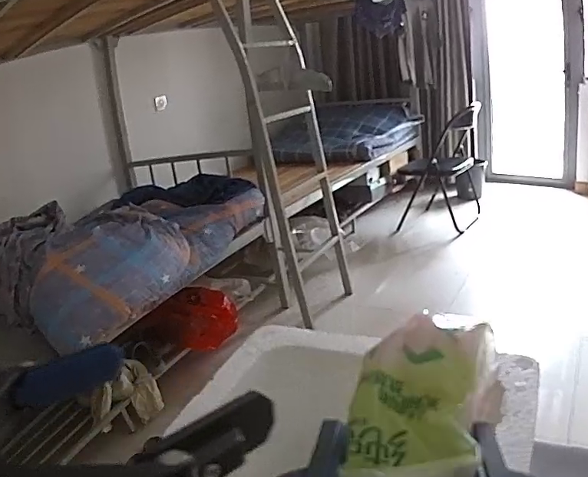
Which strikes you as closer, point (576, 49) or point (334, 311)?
point (334, 311)

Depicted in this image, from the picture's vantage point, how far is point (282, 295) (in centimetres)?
219.3

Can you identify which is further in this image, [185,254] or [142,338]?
[142,338]

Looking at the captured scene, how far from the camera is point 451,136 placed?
10.234 ft

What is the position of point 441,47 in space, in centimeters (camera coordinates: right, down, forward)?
(102.4, -148.9, 325.2)

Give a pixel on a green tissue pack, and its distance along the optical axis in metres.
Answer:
[413,468], 0.087 metres

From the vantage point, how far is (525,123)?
328.8 centimetres

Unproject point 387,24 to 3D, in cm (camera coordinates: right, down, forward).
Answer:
(48.6, -130.1, 259.7)

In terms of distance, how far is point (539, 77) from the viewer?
310.2cm

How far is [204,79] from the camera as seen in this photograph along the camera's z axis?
2.974 metres

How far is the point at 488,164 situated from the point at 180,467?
12.639 ft

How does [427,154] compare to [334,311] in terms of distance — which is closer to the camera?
[334,311]

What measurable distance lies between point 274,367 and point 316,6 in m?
2.853

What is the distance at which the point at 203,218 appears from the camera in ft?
5.583

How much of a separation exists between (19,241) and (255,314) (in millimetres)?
1133

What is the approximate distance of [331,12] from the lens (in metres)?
3.017

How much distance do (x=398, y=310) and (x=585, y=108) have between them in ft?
7.700

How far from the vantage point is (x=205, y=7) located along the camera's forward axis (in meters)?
2.138
